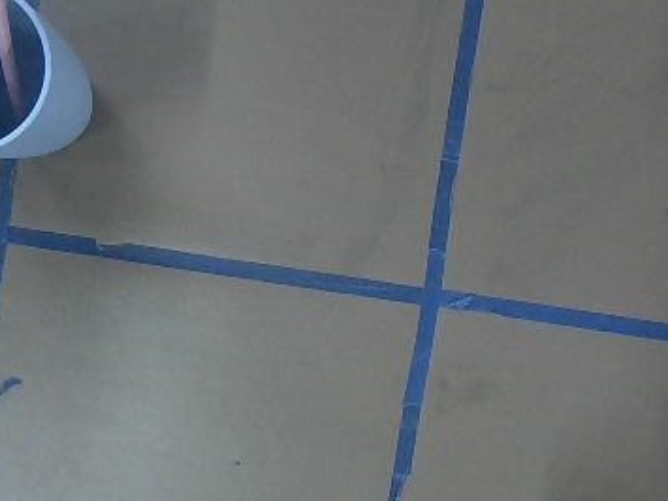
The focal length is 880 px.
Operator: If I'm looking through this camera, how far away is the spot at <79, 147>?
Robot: 49.5 centimetres
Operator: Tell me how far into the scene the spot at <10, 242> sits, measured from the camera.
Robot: 49.8 centimetres
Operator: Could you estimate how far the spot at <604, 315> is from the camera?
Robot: 48.4 centimetres
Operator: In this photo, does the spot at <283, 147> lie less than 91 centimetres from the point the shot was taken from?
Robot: yes
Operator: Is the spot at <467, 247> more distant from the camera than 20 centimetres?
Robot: yes
